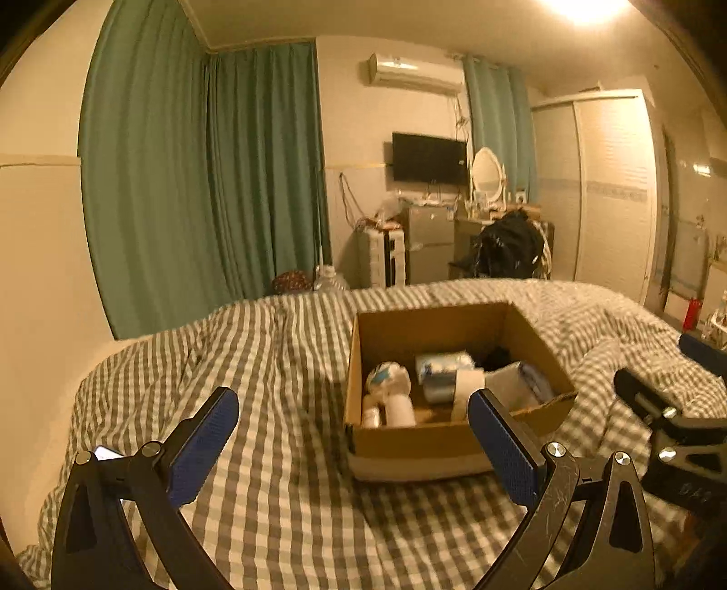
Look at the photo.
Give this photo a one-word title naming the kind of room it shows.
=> Bedroom
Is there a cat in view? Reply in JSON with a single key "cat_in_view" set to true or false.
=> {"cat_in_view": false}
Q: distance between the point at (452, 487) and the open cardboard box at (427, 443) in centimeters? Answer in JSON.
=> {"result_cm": 9.0}
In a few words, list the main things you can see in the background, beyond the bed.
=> curtains, air conditioner, TV, mini fridge, suitcase, mirror, wardrobe
